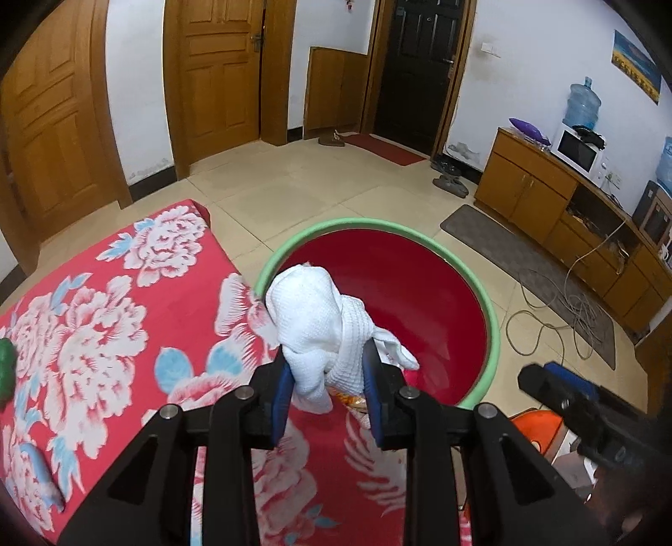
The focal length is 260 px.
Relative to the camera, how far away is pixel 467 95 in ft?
4.951

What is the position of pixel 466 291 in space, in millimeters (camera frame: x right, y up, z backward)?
(151, -15, -264)

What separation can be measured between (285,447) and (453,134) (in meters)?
2.402

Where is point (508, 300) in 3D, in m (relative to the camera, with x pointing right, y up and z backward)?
(0.810, -0.102, -0.987)

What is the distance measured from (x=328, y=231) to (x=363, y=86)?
8.521ft

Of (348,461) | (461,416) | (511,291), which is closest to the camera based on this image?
(461,416)

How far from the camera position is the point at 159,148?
1.218m

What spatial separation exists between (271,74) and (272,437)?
229.4 centimetres

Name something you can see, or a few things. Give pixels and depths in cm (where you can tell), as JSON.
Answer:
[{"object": "red floral cloth", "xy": [105, 319]}, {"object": "crumpled white cloth", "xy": [315, 319], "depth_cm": 9.9}, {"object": "green toy", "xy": [6, 370]}]

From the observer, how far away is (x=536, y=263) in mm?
1188

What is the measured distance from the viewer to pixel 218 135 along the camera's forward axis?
5.601 ft

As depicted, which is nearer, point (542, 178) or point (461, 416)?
point (461, 416)

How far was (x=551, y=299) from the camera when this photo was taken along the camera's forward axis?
3.288 feet

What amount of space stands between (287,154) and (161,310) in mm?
1922

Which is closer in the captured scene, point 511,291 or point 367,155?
point 511,291

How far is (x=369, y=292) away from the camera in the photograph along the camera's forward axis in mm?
372

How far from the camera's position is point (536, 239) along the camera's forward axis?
4.120 feet

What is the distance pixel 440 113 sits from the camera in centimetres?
185.2
